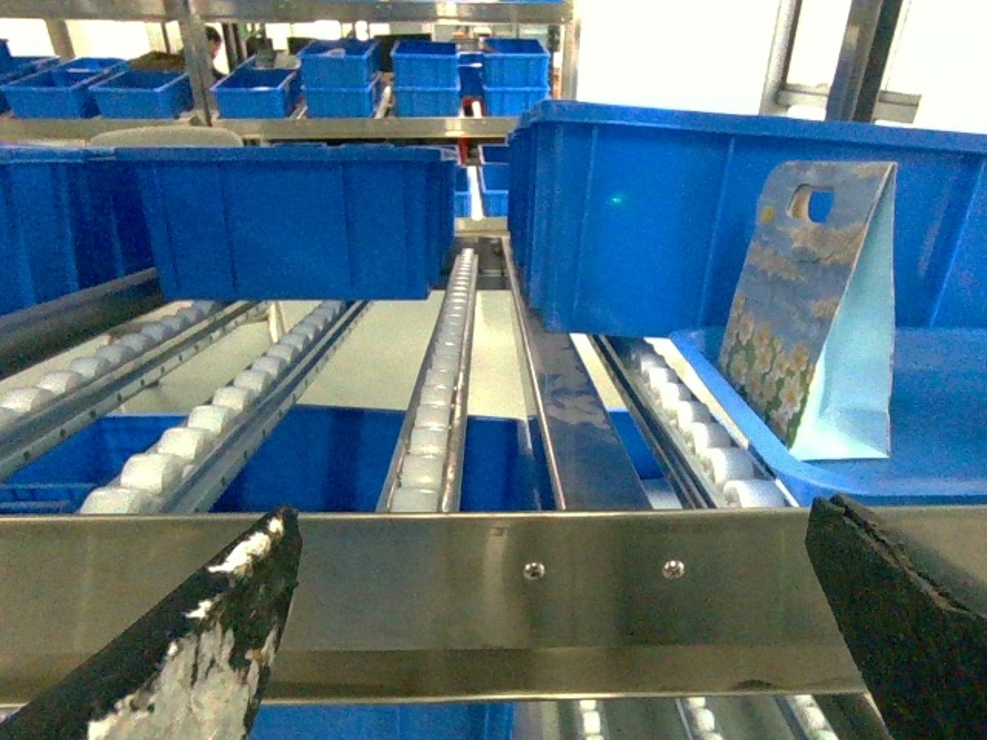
- How much left-right adjustment before the fingers are lined up with the flower gift bag? Use centimetres. Tell me briefly.
- Around 15 cm to the right.
- How far forward along the approach axis does the flower gift bag sit relative to the gripper's fingertips? Use centimetres. Tell me briefly.
- 22 cm.
